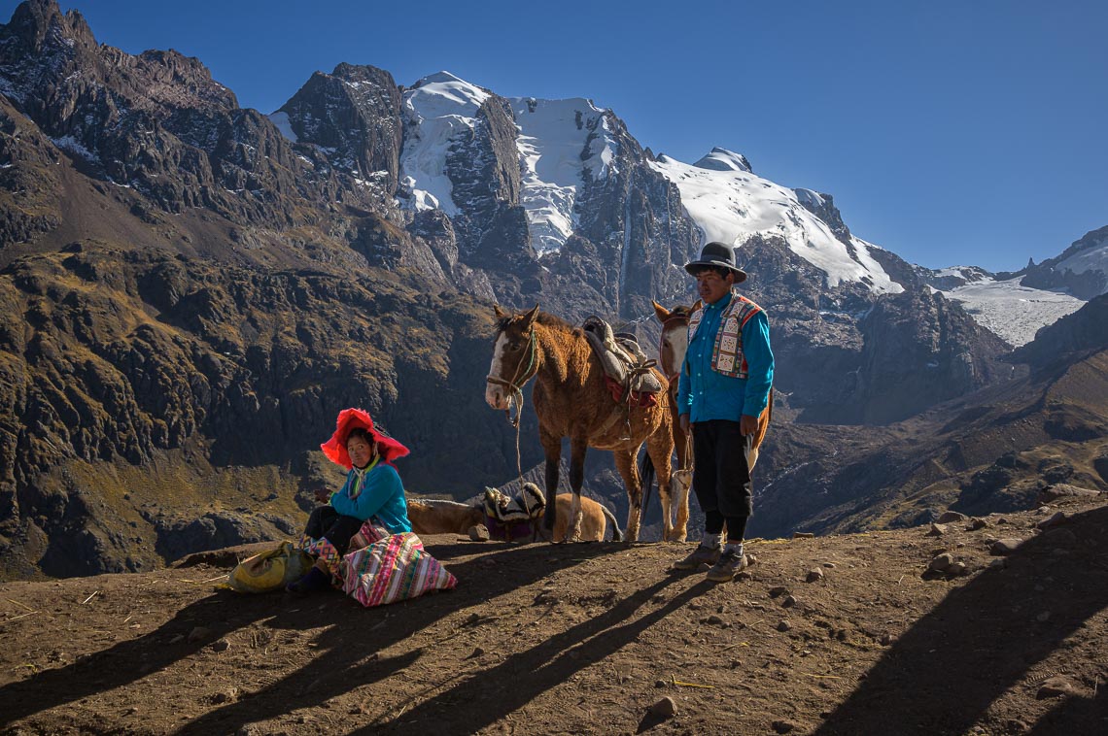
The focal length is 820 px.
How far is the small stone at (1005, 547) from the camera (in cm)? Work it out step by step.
Edge pixels: (990, 546), (1023, 544)
Actual size ≈ 32.0 cm
Apparent size = √((1023 − 990)² + (546 − 544)²) = 33 px
Depth = focal length × actual size ÷ apparent size = 820 × 32.0 ÷ 33 = 795.2 cm
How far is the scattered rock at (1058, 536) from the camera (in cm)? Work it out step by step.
Edge pixels: (1041, 538), (1076, 538)
Actual size ≈ 33.9 cm
Apparent size = 1076 − 1041 = 35 px
Depth = focal length × actual size ÷ apparent size = 820 × 33.9 ÷ 35 = 794.2 cm
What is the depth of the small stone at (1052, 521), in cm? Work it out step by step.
Edge pixels: (1038, 529), (1066, 514)
Actual size ≈ 32.6 cm
Apparent size = √((1066 − 1038)² + (529 − 514)²) = 32 px
Depth = focal length × actual size ÷ apparent size = 820 × 32.6 ÷ 32 = 835.4 cm
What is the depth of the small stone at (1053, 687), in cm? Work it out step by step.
Edge pixels: (1036, 693), (1075, 688)
Actual size ≈ 26.6 cm
Apparent size = √((1075 − 1036)² + (693 − 688)²) = 39 px
Depth = focal length × actual size ÷ apparent size = 820 × 26.6 ÷ 39 = 559.3 cm
